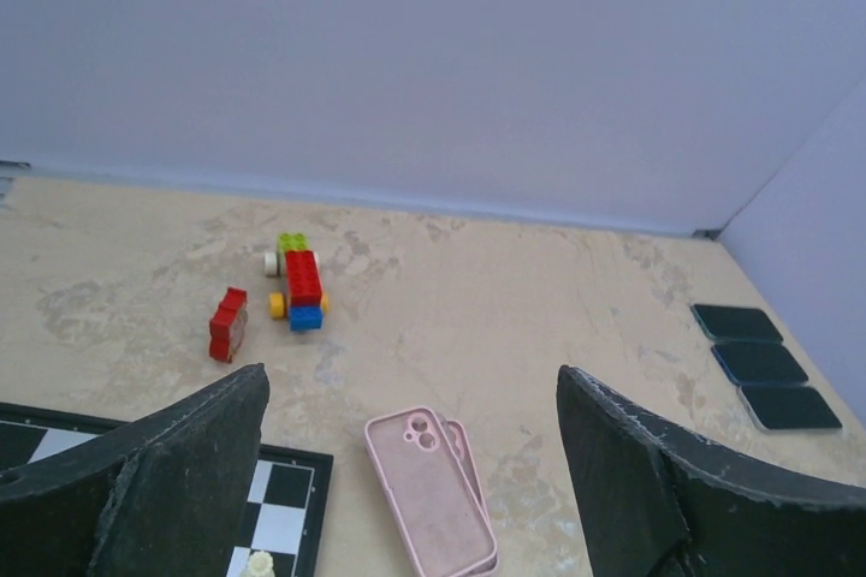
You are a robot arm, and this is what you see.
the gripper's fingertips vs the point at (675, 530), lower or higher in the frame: higher
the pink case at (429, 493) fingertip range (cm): 34.8
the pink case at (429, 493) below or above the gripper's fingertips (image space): below
